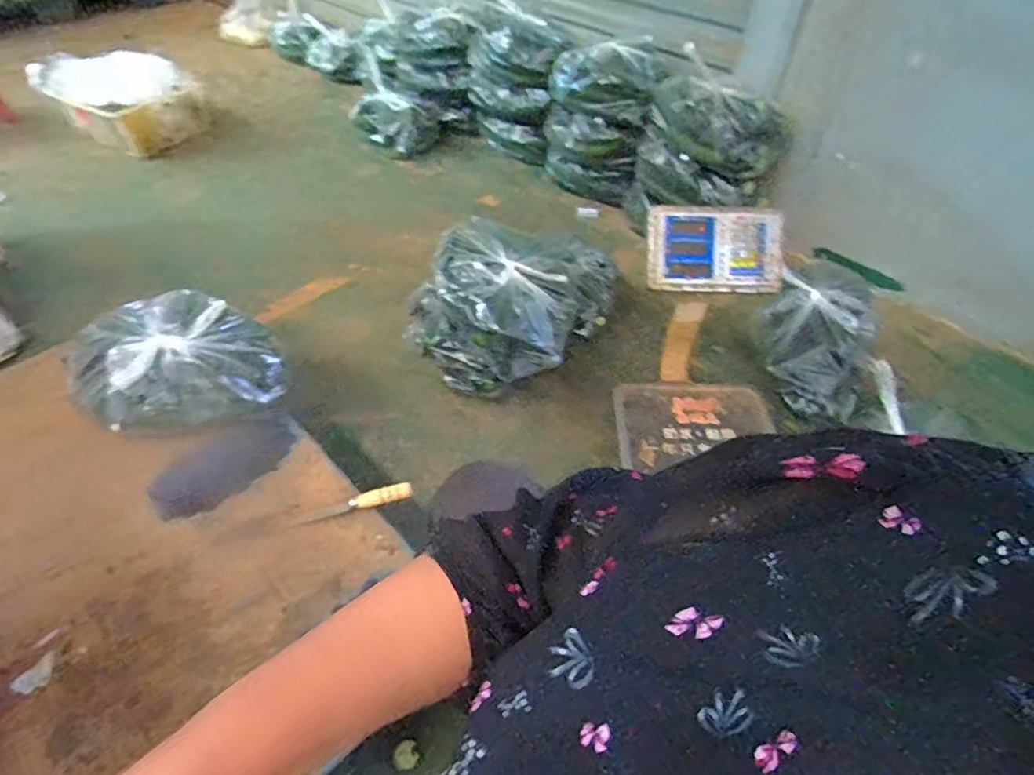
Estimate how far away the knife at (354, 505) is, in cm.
87.3
